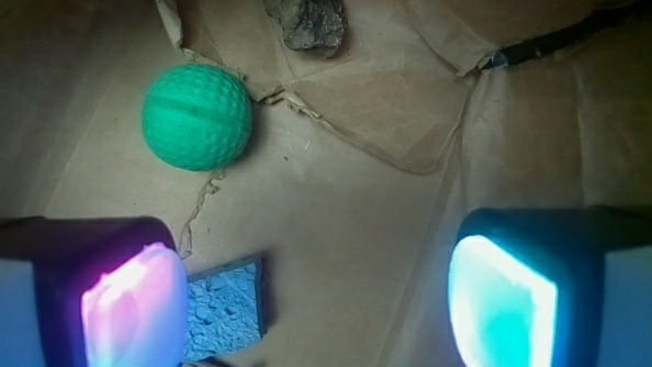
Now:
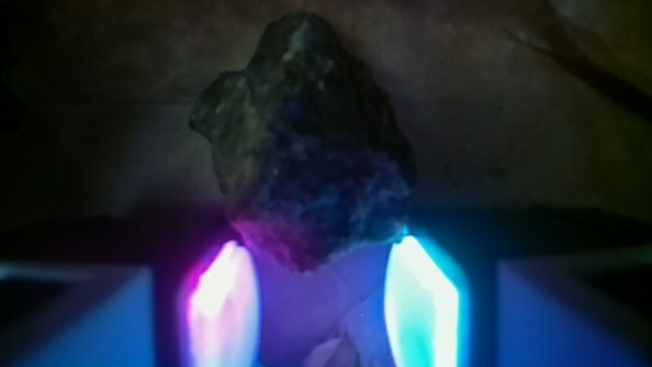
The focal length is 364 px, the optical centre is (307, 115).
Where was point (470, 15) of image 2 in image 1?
out of view
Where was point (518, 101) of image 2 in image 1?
[384, 33]
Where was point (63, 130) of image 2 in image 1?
out of view
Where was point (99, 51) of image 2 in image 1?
out of view
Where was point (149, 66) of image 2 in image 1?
out of view
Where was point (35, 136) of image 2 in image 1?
out of view
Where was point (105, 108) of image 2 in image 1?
out of view
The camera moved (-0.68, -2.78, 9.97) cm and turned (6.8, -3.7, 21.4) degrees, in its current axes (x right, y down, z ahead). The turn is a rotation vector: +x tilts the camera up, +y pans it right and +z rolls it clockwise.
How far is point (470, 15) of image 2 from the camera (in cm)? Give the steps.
Match in image 1: out of view, so can't triangulate
Depth ≈ 6.6 cm
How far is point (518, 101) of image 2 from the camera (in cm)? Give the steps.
Match in image 1: (384, 33)
Lens distortion: small
Corrected for the turn = (384, 33) rotated by (-6.8, 3.7, -21.4) degrees = (379, 49)
Disparity in x = 379 − 518 = -139 px
Pixels from centre = 379 − 307 = 72 px
Depth = (focal length × move right − pixels from centre × move ahead) / disparity = (364 × (-0.68) − 72 × 9.97) / (-139) = (-247.52 − 717.84) / (-139) = -965.36 / (-139) = 6.9 cm
